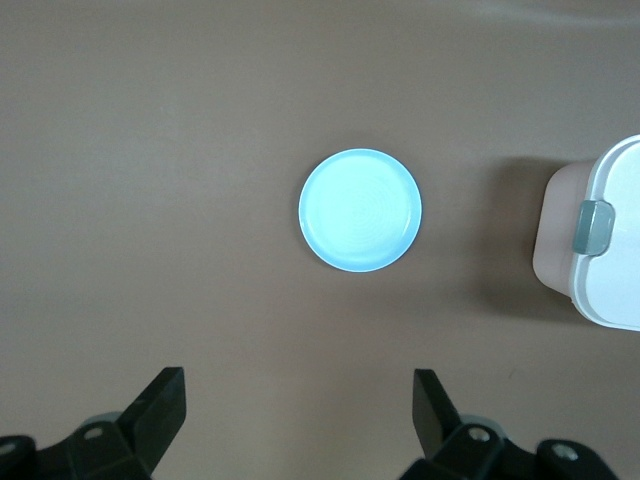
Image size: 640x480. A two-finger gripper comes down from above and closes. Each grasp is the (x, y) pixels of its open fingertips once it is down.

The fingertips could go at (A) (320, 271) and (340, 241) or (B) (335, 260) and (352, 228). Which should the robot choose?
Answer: A

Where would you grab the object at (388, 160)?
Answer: [[392, 215], [429, 211]]

